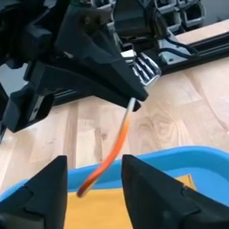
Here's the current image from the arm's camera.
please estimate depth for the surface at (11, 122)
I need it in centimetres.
Approx. 21.7 cm
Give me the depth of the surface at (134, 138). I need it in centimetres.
Approx. 42.4 cm
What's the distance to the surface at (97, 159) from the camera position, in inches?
Approx. 16.0 in
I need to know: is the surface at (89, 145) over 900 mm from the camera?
No
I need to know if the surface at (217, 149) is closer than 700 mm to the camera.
Yes
